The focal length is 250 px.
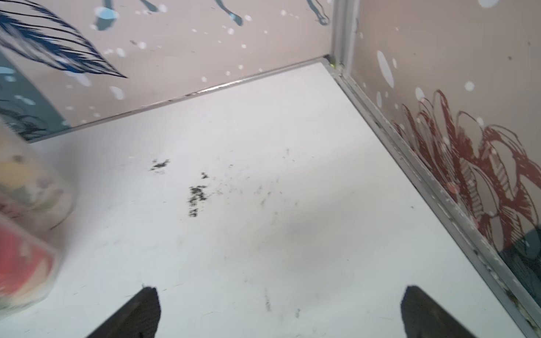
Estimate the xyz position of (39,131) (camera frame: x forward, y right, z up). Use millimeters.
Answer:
(499, -451, 69)

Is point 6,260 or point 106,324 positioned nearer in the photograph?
point 106,324

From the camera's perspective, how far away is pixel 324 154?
1.215ft

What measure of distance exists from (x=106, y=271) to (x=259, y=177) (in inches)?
8.48

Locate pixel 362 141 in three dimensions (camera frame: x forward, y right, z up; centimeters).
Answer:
(37.6, 14.3, 4.1)

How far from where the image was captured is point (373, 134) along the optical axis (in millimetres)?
380

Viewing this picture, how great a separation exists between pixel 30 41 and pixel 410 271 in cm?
62.1

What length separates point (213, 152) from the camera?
0.400 meters

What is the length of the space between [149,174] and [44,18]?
0.274m

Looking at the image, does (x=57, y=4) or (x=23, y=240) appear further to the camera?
(x=57, y=4)

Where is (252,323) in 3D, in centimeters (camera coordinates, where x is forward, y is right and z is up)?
(26.1, -1.8, -14.7)

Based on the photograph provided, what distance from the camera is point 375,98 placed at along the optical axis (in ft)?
1.536

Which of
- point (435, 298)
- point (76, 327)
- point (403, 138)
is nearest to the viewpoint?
point (435, 298)

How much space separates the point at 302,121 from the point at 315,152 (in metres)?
0.066

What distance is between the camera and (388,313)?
24.9 centimetres

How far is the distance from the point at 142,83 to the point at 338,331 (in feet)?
1.650

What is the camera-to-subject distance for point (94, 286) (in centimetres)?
30.3

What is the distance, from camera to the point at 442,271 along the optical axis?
26.2 centimetres

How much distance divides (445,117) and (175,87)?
1.562ft

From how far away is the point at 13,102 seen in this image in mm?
453

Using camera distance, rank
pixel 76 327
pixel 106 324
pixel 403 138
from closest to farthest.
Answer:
pixel 106 324 → pixel 76 327 → pixel 403 138

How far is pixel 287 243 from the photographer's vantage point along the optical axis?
302 mm

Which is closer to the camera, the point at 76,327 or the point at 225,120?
the point at 76,327
